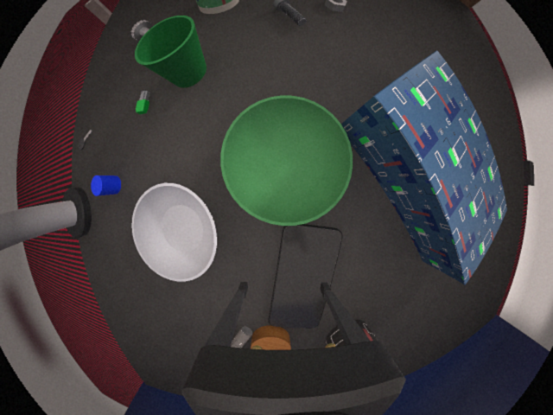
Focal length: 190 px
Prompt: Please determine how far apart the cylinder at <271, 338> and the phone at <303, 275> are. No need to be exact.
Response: Roughly 10cm.

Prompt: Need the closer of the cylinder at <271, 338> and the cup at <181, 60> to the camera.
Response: The cup is nearer the lens.

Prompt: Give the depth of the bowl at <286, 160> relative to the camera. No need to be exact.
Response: Maybe 21cm.

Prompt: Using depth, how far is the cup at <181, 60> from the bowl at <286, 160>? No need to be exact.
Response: ~16cm

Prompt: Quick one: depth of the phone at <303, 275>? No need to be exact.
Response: 23cm from the camera.

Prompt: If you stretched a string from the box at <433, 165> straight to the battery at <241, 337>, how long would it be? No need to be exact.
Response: They're about 30cm apart.

